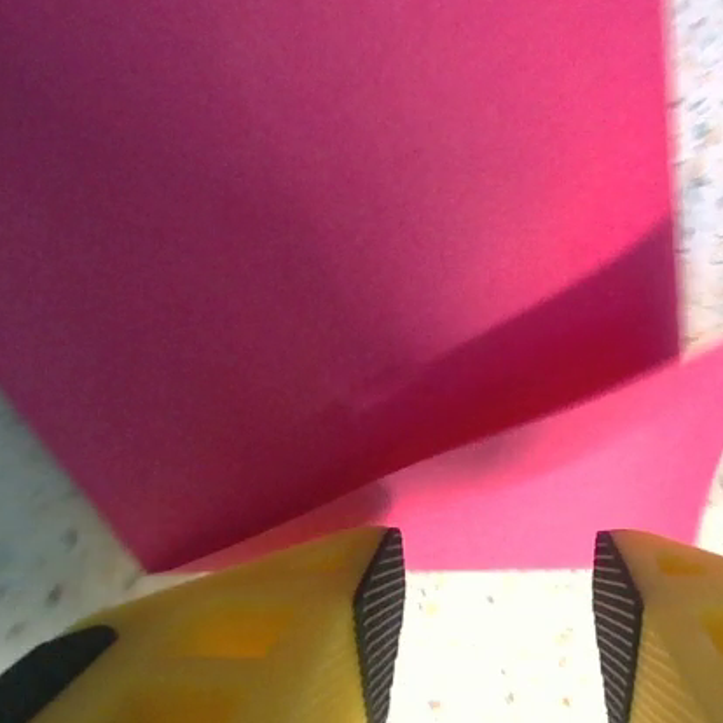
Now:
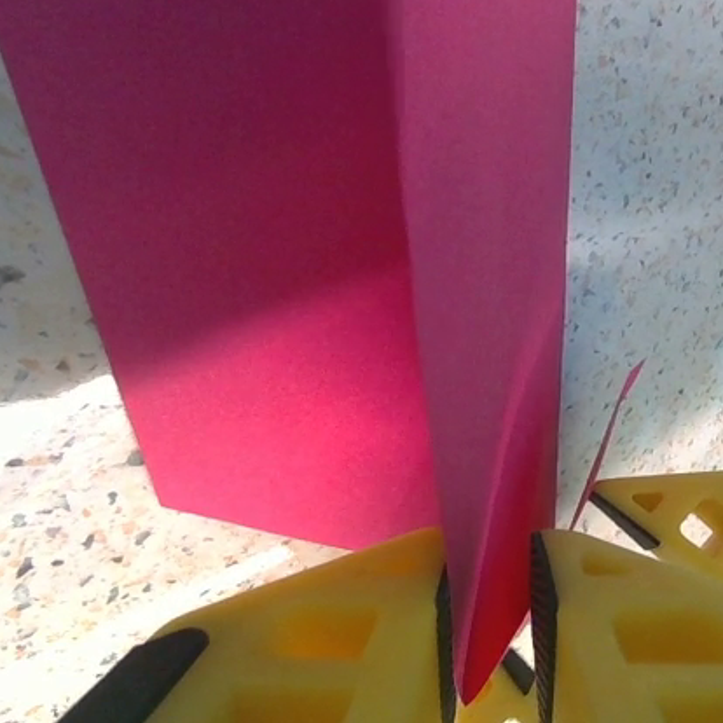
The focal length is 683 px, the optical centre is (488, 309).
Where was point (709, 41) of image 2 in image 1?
out of view
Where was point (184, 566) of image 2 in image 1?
hidden
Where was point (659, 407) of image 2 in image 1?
out of view
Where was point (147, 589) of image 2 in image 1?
hidden
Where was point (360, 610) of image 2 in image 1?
on the gripper
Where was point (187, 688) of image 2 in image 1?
on the gripper
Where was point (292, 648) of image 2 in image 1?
on the gripper
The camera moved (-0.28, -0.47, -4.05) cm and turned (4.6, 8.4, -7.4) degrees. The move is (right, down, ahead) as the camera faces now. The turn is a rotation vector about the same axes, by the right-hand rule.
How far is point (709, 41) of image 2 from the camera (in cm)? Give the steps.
Match in image 1: out of view, so can't triangulate
Estimated depth ≈ 16.3 cm
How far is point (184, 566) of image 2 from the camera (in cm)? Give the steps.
Match in image 1: hidden, so can't triangulate
Estimated depth ≈ 12.5 cm
